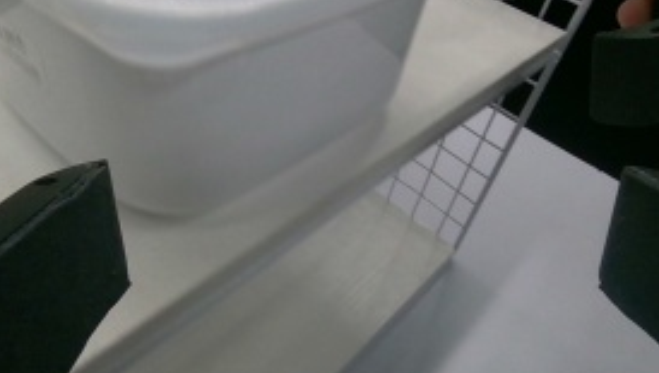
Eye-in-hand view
### Less than 400 mm between the lens and the surface at (203, 371)? Reply YES or NO.
YES

### Less than 280 mm between the lens and the surface at (359, 61)? Reply YES or NO.
YES

### Less than 240 mm between the lens and the surface at (597, 222)? Reply YES or NO.
NO

### Less than 70 mm between the lens and the surface at (46, 145)? Reply YES or NO.
NO

### Less than 890 mm between the lens and the surface at (393, 191)? Reply YES or NO.
YES

### Less than 800 mm between the lens and the surface at (532, 347)? Reply YES or NO.
YES

### Need depth of the surface at (229, 299) from the camera. Give it in millimeters.
339 mm

### Give an estimate of the distance between the surface at (229, 299) and the surface at (597, 222). Give it in millimeters.
344 mm

